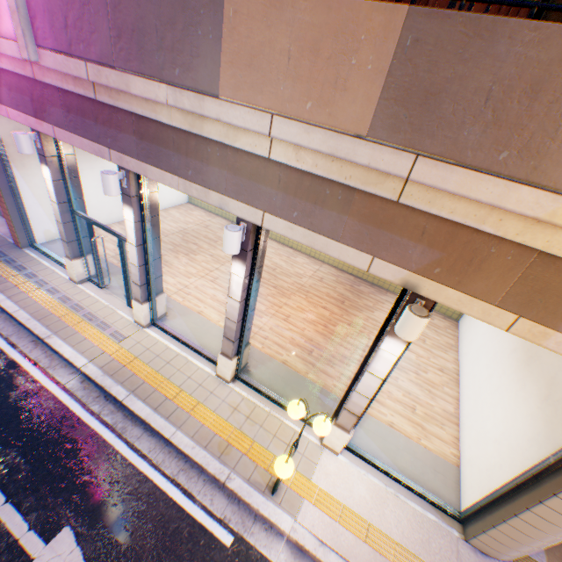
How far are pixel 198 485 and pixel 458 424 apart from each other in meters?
6.36

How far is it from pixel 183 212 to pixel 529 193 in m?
14.0

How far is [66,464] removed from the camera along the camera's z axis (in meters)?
5.12

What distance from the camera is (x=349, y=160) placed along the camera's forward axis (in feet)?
10.6

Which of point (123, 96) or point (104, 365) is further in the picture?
point (104, 365)

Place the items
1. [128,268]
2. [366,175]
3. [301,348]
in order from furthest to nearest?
[128,268], [301,348], [366,175]

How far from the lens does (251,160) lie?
404cm

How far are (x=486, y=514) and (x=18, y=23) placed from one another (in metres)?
11.5

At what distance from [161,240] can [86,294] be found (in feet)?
13.1

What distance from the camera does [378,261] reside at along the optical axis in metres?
3.77

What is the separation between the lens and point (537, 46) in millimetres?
2207

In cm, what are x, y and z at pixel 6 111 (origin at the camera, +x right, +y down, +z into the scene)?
(-635, -391, 650)

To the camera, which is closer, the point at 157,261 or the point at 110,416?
the point at 110,416

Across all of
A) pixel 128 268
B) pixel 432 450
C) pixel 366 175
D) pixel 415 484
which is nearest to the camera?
pixel 366 175

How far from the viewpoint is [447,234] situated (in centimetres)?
325

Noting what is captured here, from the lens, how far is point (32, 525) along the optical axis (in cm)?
441

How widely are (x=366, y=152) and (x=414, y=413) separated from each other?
6.81 m

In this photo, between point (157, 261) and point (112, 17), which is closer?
point (112, 17)

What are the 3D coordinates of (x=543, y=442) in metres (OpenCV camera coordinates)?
(4.09, 2.52, 4.39)

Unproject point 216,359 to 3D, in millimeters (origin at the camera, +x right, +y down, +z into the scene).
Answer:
(-1667, 2030, 7258)

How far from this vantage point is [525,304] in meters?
3.17

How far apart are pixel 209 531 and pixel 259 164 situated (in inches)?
237

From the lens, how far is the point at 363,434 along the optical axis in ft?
21.3
